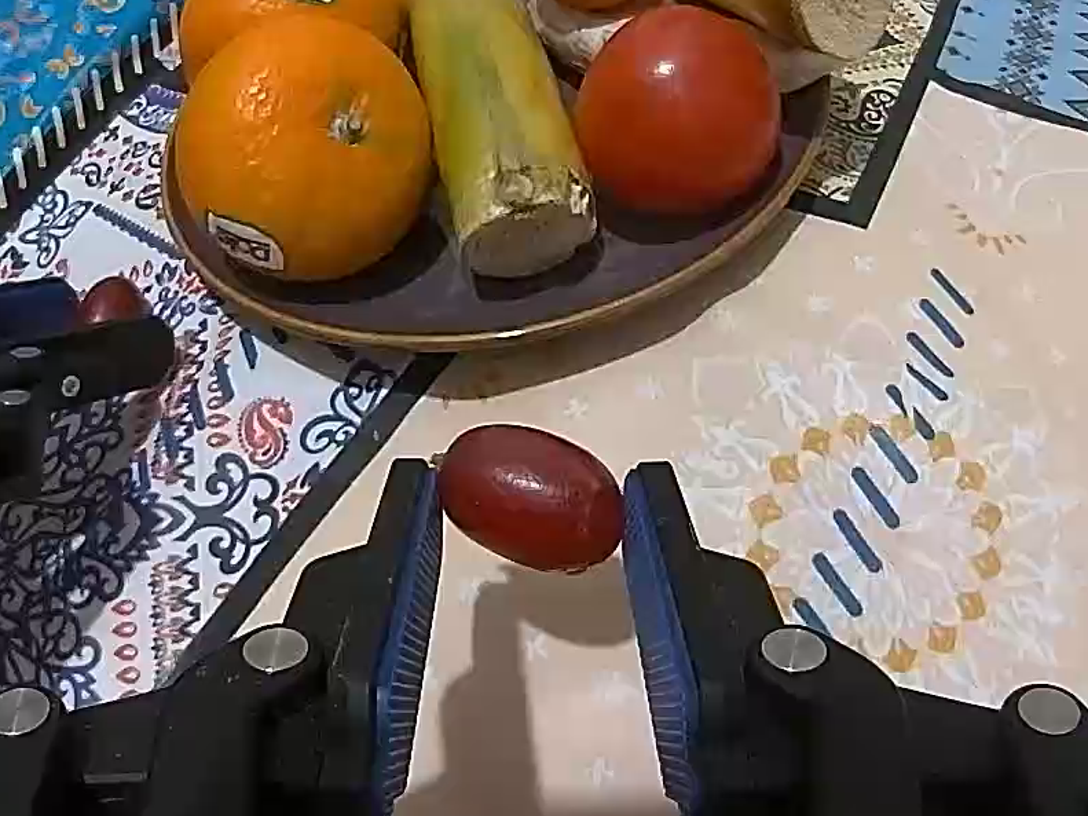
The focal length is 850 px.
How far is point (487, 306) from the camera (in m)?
0.19
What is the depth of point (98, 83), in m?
0.27
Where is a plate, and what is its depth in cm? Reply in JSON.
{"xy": [421, 300], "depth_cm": 19.8}
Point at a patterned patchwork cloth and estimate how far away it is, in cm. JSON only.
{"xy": [1055, 388], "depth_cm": 16.6}
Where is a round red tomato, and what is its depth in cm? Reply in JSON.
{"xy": [681, 114], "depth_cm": 17.7}
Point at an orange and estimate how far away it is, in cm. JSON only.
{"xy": [299, 152], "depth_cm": 17.6}
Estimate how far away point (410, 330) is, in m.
0.18
